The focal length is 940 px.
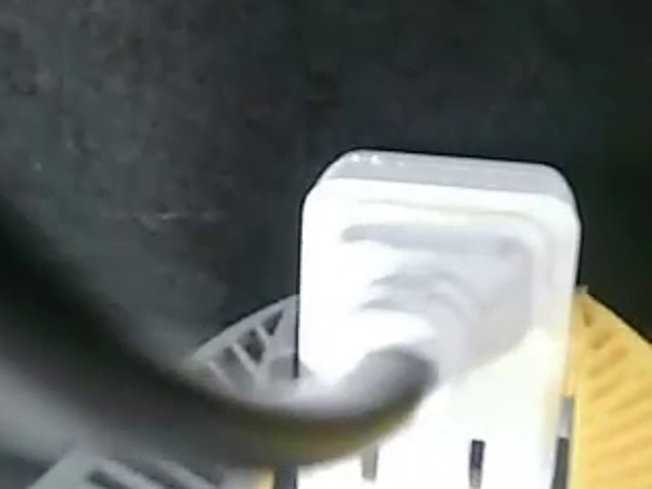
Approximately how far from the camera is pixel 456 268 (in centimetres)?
10.3

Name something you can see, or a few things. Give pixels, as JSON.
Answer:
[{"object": "white socket block", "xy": [437, 322]}]

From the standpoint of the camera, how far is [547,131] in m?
0.116

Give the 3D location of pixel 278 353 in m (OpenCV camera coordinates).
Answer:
(-0.006, 0.013, 0.116)

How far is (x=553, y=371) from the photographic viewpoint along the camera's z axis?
107mm

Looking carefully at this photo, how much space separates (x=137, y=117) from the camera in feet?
0.412

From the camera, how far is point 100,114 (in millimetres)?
127

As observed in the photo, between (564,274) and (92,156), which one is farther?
(92,156)

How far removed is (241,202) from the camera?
12.7cm

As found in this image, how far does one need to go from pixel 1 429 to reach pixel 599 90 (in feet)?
0.328

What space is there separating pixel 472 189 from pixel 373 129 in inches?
0.88

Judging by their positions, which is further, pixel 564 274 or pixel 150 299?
pixel 150 299

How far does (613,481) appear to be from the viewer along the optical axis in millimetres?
94

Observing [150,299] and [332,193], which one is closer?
[332,193]

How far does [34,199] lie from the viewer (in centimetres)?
13.3

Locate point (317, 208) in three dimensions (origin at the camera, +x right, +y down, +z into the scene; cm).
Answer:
(-0.1, -0.4, 10.5)

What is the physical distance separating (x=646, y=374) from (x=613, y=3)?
0.143 feet
